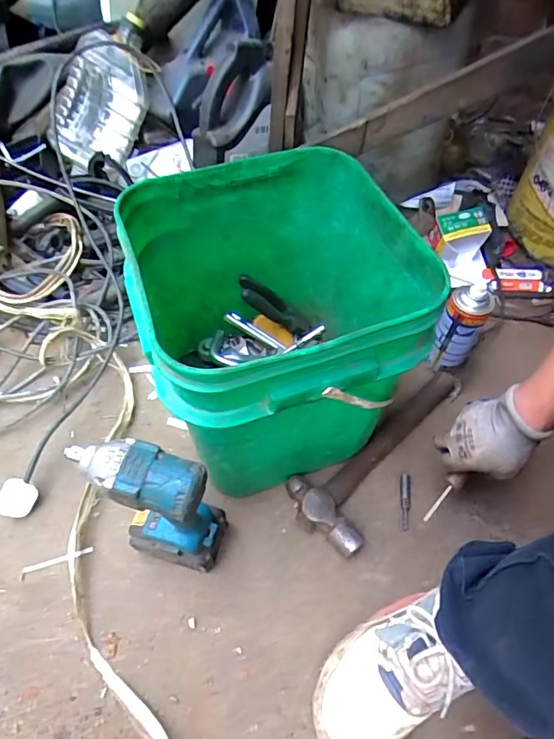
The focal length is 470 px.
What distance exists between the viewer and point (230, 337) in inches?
31.28

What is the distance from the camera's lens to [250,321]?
2.555ft

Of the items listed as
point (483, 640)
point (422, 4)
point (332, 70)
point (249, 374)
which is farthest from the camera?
point (332, 70)

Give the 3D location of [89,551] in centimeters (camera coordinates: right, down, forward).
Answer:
(-26.0, 25.3, 65.3)

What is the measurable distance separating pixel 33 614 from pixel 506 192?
104.5 cm

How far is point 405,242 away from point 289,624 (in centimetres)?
50.0

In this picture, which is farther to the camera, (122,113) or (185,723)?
(122,113)

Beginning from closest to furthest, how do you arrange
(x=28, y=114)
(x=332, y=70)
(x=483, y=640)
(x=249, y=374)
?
(x=483, y=640) → (x=249, y=374) → (x=332, y=70) → (x=28, y=114)

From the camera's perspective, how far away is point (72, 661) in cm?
57.8

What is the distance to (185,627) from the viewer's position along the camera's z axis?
1.989ft

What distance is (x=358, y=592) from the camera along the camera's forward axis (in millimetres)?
634

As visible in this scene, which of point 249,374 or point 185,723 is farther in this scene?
point 185,723

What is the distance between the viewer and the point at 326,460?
0.709 m

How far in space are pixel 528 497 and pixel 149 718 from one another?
0.580 metres

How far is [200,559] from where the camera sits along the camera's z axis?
613 mm

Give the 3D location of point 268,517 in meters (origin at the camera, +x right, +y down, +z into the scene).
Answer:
(-0.013, 0.220, 0.696)

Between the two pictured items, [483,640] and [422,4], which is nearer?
[483,640]

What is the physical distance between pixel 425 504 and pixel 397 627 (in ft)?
0.620

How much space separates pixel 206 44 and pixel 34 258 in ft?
1.470

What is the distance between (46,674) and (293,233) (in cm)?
65.7

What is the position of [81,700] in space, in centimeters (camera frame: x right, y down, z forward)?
(-23.1, 39.2, 55.6)

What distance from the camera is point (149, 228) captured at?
1.988ft

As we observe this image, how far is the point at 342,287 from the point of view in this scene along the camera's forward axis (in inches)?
27.47
